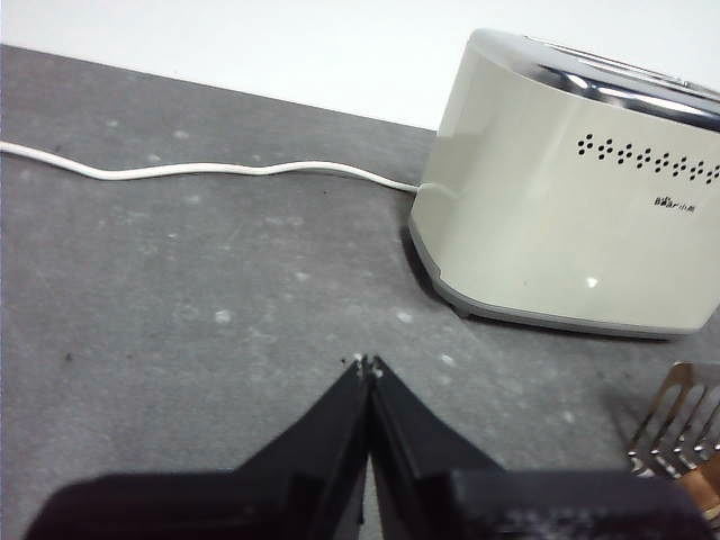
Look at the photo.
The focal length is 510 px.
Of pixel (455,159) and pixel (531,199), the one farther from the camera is pixel (455,159).
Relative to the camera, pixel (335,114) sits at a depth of 70.7 cm.
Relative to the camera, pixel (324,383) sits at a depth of 28.6 cm.
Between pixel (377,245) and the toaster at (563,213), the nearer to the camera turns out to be the toaster at (563,213).
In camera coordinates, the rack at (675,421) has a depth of 34.3 cm.
